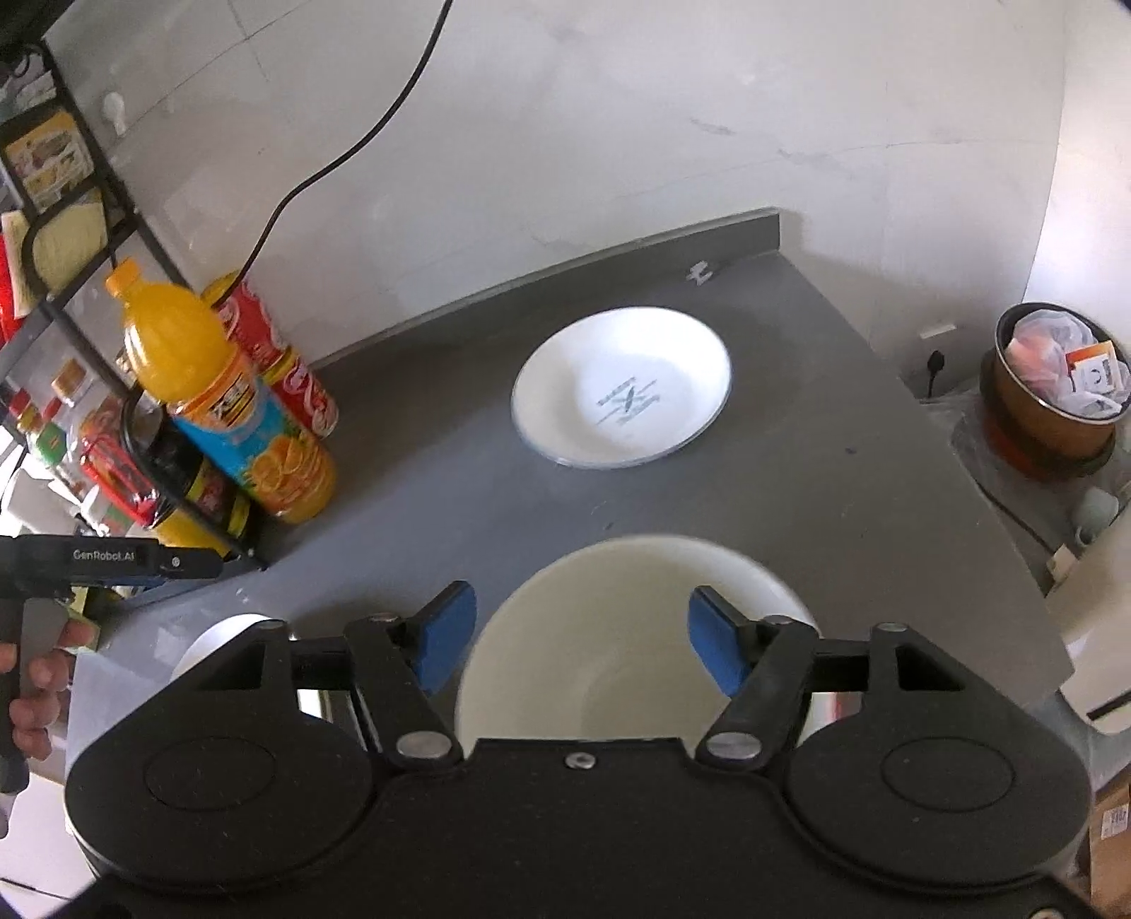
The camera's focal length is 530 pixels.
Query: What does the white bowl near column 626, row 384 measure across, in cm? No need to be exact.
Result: roughly 18 centimetres
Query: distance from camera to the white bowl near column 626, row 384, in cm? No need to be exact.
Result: roughly 44 centimetres
